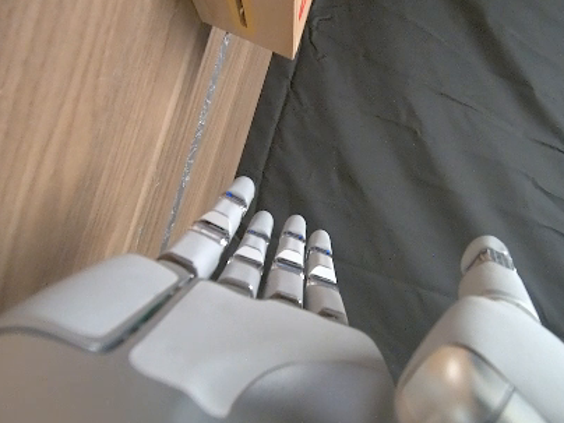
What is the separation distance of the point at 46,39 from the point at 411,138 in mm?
606

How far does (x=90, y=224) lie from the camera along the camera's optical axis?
230mm

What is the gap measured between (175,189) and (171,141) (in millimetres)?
59

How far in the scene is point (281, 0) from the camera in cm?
22.8

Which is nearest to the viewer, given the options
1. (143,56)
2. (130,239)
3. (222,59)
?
(143,56)

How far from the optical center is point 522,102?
62.1 centimetres

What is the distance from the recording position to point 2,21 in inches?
5.45

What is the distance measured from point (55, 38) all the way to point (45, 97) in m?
0.03

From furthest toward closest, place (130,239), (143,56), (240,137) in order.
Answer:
(240,137), (130,239), (143,56)

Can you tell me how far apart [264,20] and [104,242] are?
200 millimetres

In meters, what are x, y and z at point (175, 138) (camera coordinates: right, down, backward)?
(-0.100, -0.064, -0.318)

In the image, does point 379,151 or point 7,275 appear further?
point 379,151

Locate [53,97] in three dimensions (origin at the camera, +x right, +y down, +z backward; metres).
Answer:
(-0.111, -0.052, -0.171)

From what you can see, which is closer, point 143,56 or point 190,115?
point 143,56

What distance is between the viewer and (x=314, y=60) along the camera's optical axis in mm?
640

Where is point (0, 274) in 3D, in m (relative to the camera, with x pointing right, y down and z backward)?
(-0.137, 0.029, -0.172)

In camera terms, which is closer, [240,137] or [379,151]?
[240,137]

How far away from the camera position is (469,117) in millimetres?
624

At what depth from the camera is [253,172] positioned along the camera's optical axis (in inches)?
24.88

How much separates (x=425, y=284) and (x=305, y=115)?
41.0cm

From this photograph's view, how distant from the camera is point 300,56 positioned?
2.103 ft

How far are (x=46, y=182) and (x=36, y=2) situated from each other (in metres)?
0.08

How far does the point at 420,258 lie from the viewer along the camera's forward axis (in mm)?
619
